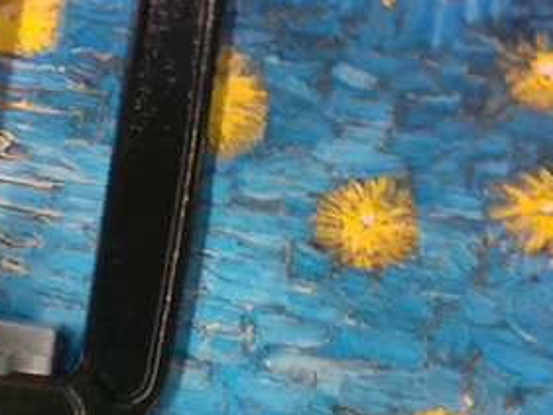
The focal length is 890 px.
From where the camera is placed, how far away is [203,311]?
0.451 m

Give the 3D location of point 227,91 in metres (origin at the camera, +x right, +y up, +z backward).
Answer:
(-0.025, 0.060, -0.458)

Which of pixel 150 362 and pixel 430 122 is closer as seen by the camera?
pixel 150 362

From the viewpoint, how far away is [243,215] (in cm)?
45.7

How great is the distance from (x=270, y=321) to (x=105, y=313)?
8.5 cm

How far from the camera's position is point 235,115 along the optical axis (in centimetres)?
45.8

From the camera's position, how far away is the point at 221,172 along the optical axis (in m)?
0.456

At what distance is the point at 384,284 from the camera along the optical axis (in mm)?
465

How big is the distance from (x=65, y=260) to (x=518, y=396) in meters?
0.241

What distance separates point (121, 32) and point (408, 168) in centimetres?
16.4

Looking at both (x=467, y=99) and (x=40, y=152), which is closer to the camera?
(x=40, y=152)

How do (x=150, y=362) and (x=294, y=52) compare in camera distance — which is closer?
(x=150, y=362)

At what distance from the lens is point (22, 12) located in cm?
44.7

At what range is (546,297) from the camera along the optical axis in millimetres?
477

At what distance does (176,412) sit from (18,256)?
0.369 feet

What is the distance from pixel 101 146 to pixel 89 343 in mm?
100

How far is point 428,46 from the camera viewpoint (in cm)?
47.6

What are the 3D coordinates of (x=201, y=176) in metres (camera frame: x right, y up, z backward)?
(-0.038, 0.016, -0.454)

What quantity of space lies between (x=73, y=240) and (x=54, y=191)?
0.027 m

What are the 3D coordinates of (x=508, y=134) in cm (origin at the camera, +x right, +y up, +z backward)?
(11.8, 3.7, -47.9)

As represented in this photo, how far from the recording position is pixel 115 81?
1.483 feet
